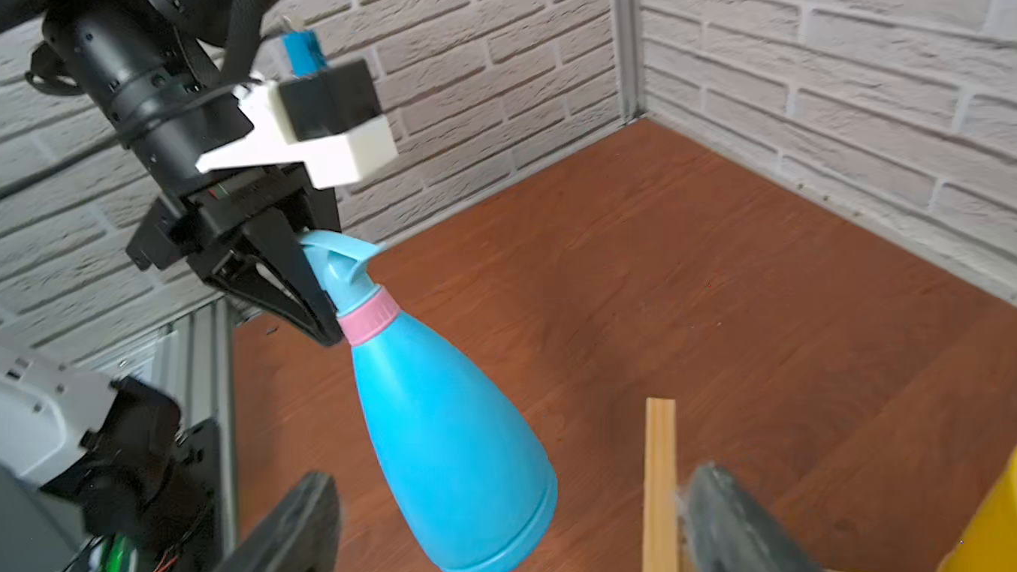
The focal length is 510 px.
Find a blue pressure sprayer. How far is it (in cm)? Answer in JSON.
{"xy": [455, 443], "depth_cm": 25.8}
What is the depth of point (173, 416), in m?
0.459
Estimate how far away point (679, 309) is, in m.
0.549
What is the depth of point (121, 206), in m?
0.625
